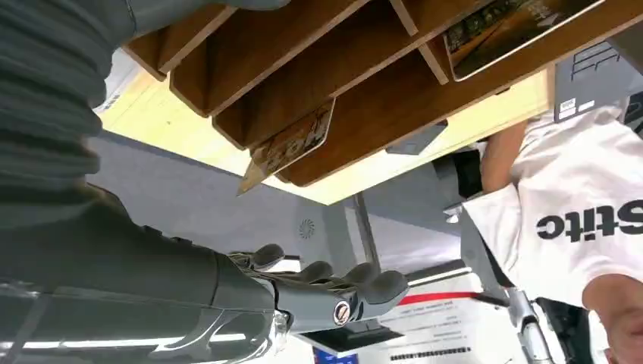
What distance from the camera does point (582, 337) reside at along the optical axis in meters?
1.54

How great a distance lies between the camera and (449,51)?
0.12 metres

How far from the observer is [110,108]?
0.29 m

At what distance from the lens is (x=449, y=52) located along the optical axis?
0.11 meters

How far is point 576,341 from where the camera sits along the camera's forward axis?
1.54 m
